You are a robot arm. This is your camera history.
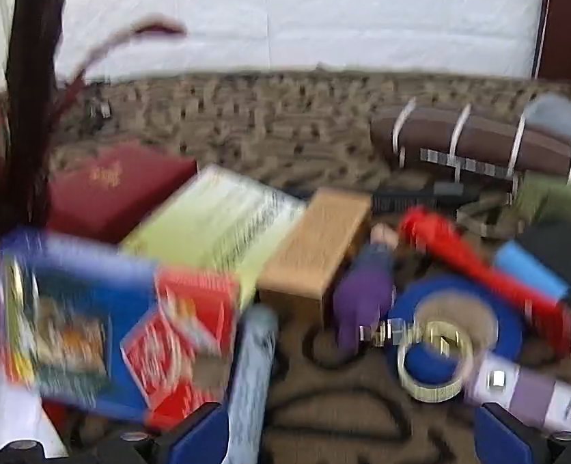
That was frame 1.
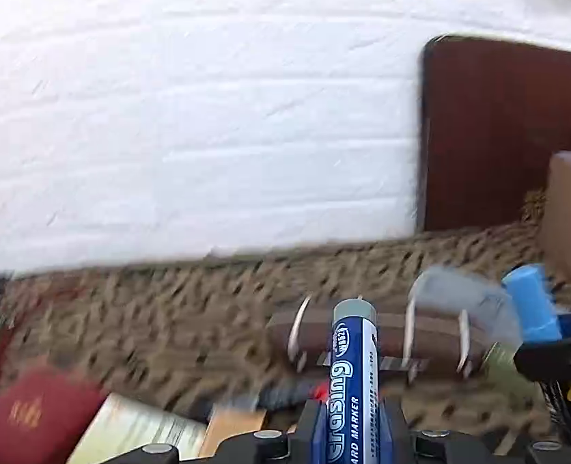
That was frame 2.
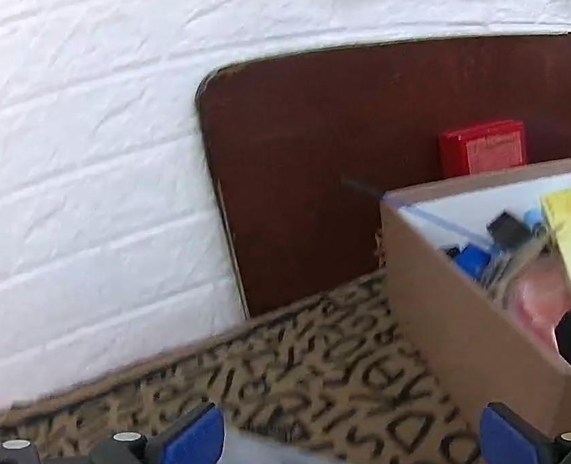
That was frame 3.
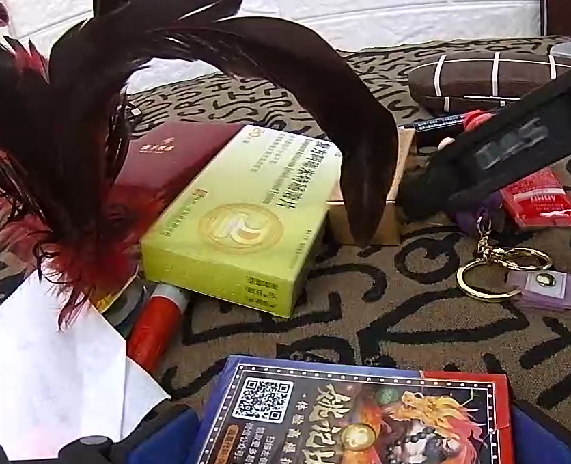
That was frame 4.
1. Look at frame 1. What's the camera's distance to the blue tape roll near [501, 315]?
18.6 cm
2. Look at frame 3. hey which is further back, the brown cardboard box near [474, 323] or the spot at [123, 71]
the spot at [123, 71]
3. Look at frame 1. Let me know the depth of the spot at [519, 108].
41.9 cm
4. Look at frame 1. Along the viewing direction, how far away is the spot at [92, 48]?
55.3 cm
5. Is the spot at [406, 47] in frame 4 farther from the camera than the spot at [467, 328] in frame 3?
yes
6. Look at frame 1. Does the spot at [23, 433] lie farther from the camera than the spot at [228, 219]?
no
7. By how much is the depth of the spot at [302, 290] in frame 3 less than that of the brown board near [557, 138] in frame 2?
11.0 cm
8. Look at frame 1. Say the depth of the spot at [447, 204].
28.0 cm
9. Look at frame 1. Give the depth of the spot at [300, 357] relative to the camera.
18.8 cm
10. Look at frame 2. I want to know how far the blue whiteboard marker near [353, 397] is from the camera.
12.4 cm
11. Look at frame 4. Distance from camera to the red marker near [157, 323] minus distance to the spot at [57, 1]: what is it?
-34.3 cm
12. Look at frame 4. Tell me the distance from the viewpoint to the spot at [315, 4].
53.4 cm
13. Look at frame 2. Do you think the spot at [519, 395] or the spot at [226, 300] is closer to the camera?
the spot at [519, 395]
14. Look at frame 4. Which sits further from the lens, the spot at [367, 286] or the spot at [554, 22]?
the spot at [554, 22]
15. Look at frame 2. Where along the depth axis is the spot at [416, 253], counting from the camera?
53.8 cm
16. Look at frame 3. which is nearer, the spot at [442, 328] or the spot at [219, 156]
the spot at [442, 328]
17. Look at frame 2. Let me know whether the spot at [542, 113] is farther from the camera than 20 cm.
yes
